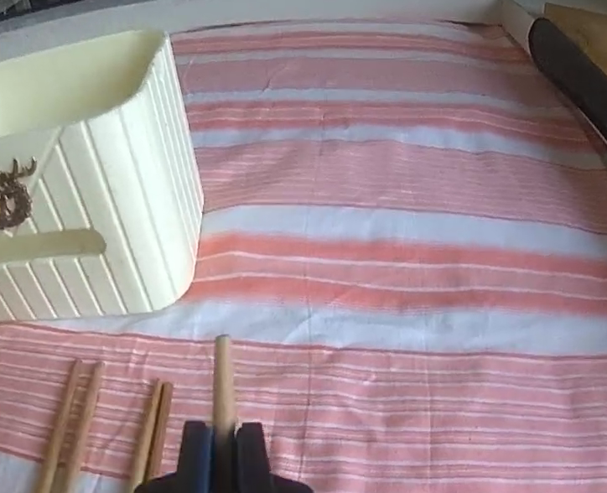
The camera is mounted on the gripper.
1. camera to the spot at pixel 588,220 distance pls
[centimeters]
32.4 centimeters
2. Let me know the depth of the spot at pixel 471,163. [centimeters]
37.3 centimeters
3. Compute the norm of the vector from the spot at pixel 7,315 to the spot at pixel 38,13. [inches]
24.2 inches
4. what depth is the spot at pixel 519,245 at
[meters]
0.306 meters
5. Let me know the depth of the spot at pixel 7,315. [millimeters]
269 millimeters
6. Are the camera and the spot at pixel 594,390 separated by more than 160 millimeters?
Yes
